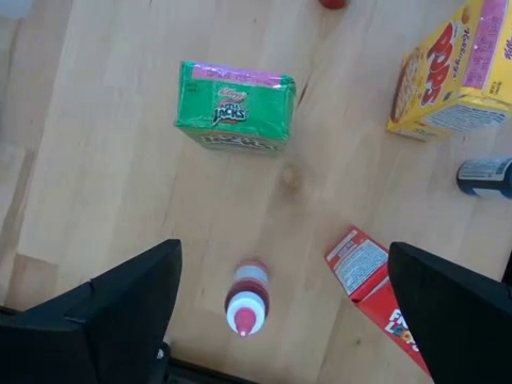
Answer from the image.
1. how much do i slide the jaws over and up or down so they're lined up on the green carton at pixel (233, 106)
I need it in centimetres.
You'd go 2.2 centimetres left and 3.5 centimetres up.
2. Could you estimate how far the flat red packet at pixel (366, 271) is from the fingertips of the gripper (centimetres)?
approx 13.6 centimetres
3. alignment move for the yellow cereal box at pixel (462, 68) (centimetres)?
Go 11.7 centimetres right and 5.7 centimetres up.
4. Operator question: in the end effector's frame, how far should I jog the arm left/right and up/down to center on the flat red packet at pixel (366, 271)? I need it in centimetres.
The in-plane displacement from the gripper axis to the flat red packet at pixel (366, 271) amounts to 6.4 centimetres right and 6.8 centimetres down.
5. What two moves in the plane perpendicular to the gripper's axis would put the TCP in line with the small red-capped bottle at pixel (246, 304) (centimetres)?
Slide 1.4 centimetres left and 10.0 centimetres down.
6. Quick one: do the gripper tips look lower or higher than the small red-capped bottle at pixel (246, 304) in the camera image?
The gripper tips are higher in the camera image.
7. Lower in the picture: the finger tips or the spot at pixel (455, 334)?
In the picture, the spot at pixel (455, 334) appears lower than the finger tips.
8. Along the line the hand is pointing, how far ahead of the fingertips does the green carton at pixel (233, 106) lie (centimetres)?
The green carton at pixel (233, 106) is 11.6 centimetres ahead.
